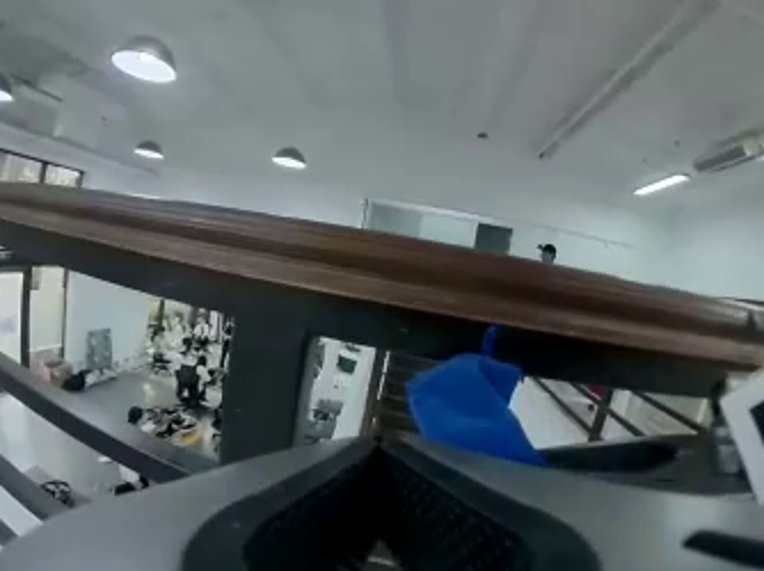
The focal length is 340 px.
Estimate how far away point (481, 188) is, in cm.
611.9
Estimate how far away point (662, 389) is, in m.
0.210
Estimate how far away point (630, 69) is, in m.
2.814
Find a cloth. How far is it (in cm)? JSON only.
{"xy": [470, 405], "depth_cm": 20.2}
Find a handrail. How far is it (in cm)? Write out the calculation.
Location: (323, 261)
Opposite edges: (318, 294), (329, 226)
Size in pixels = √((329 - 318)² + (294 - 226)²) = 69 px
Physical size ≈ 4.6 cm
Distance = focal length · physical size / size in pixels = 340 · 4.6 / 69 = 22.7 cm
